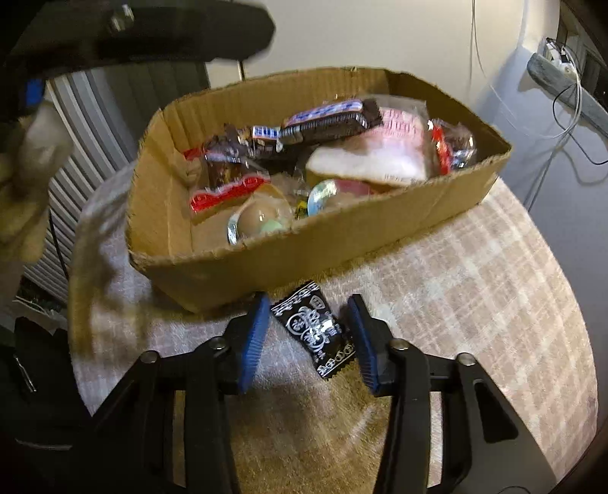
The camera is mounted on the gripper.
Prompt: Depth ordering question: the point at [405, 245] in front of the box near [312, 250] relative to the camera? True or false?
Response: False

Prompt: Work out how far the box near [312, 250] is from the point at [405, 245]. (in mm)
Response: Roughly 79 mm

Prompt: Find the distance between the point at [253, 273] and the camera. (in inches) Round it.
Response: Roughly 4 in

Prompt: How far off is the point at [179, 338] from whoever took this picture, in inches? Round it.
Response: Roughly 5 in

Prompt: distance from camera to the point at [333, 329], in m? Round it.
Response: Roughly 0.12 m

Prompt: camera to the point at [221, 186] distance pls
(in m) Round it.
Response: Roughly 0.15 m

